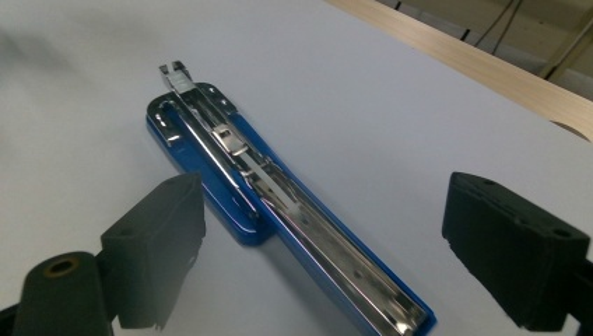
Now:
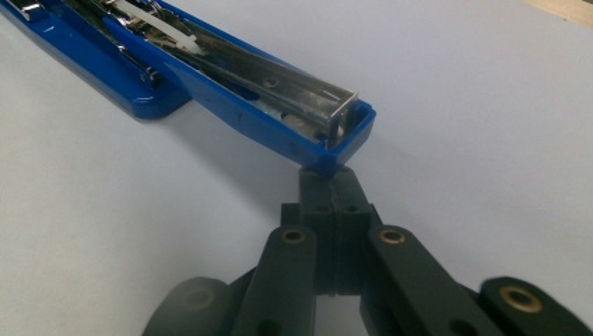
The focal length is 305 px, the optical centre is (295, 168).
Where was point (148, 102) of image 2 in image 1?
[252, 234]
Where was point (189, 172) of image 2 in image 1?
[277, 302]
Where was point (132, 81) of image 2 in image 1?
[240, 213]
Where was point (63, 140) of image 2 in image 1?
hidden
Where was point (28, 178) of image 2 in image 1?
hidden
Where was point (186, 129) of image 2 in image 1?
[277, 257]
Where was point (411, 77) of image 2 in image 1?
hidden
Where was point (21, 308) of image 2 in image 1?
out of view
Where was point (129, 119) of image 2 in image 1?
[232, 241]
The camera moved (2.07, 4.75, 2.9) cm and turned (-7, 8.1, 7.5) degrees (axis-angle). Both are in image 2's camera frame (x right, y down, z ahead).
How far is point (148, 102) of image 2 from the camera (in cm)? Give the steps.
In image 1: (252, 234)
Lens distortion: small
Without the rotation = (252, 234) rotated by (7, -8.1, -7.5) degrees = (215, 205)
Parallax in y = 205 - 102 = 103 px
Pixels from centre = 205 - 168 = 37 px
Depth = (focal length · move down - pixels from centre · move ahead) / parallax = (305 · 4.75 - 37 · 2.9) / 103 = (1448.75 - 107.3) / 103 = 1341.45 / 103 = 13.0 cm
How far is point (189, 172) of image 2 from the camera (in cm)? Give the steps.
In image 1: (277, 302)
Lens distortion: small
Without the rotation = (277, 302) rotated by (7, -8.1, -7.5) degrees = (250, 265)
Parallax in y = 265 - 172 = 93 px
Pixels from centre = 265 - 168 = 97 px
Depth = (focal length · move down - pixels from centre · move ahead) / parallax = (305 · 4.75 - 97 · 2.9) / 93 = (1448.75 - 281.3) / 93 = 1167.45 / 93 = 12.6 cm
